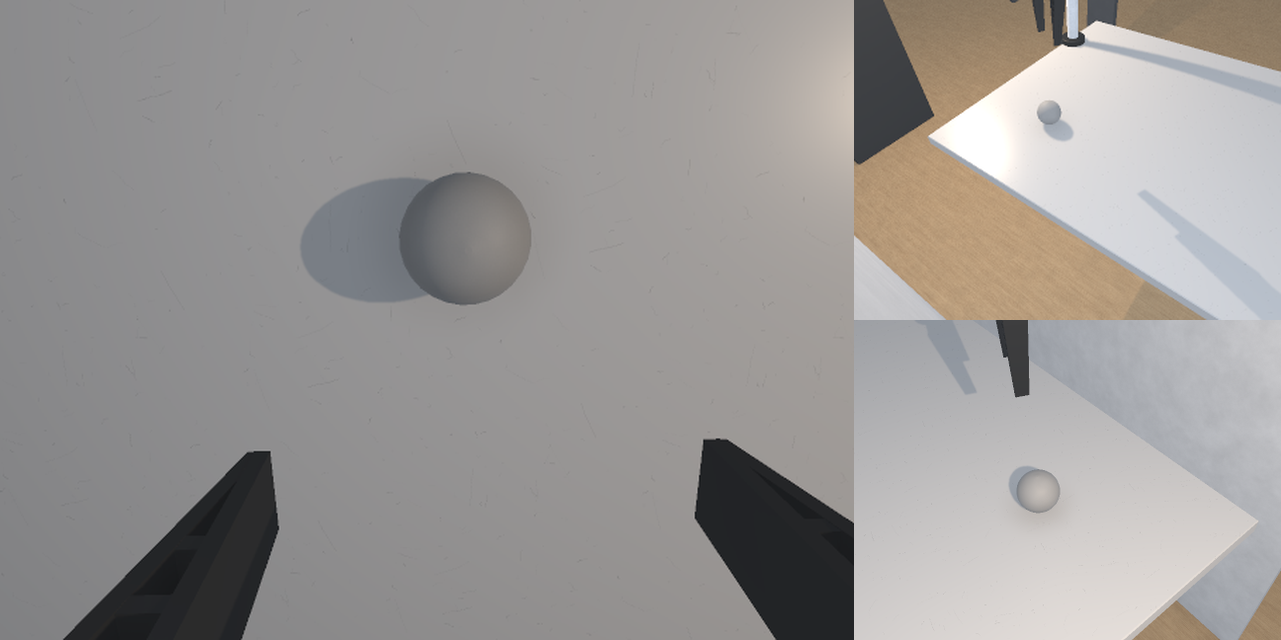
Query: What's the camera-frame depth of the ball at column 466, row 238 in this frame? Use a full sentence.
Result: In this image, the depth of the ball at column 466, row 238 is roughly 27.2 centimetres.
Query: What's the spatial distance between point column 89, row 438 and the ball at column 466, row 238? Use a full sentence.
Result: The ball at column 466, row 238 lies at a distance from point column 89, row 438 of about 26.8 centimetres.
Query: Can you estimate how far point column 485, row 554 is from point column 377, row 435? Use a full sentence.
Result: distance from point column 377, row 435 to point column 485, row 554 is roughly 10.7 centimetres
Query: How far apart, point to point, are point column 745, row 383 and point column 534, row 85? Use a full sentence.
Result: Measured point to point, point column 745, row 383 and point column 534, row 85 are 21.1 centimetres apart.
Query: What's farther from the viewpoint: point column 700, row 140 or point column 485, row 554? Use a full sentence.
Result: From the camera's viewpoint, the farther of point column 700, row 140 and point column 485, row 554 is point column 485, row 554.
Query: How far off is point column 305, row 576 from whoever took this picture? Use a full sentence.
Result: The distance from the camera to point column 305, row 576 is 40.0 centimetres.
